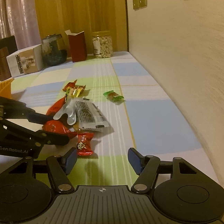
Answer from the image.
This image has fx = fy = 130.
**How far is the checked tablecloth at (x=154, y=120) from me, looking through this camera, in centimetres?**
24.4 centimetres

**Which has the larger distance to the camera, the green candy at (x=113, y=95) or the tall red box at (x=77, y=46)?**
the tall red box

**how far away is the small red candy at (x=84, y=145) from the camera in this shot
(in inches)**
7.3 inches

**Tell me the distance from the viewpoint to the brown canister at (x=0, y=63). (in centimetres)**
49.7 centimetres

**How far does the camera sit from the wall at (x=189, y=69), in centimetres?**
21.6 centimetres

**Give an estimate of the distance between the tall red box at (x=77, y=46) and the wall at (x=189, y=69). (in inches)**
20.1 inches

